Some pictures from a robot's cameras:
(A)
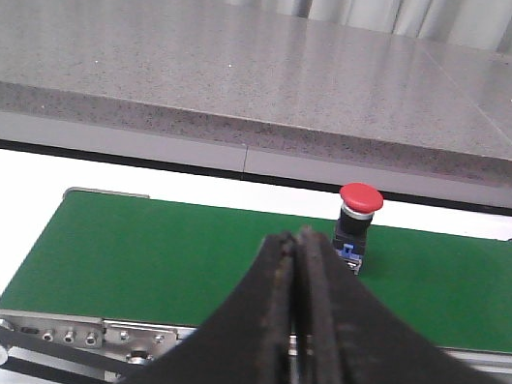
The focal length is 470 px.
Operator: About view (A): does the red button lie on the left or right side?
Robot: Right.
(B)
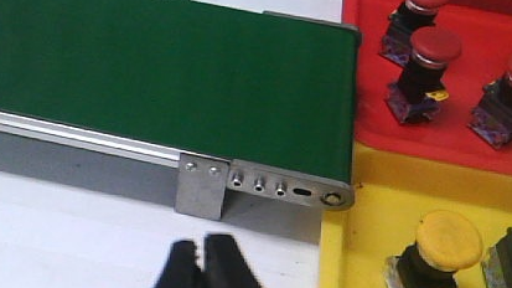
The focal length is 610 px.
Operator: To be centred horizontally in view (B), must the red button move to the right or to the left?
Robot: Left.
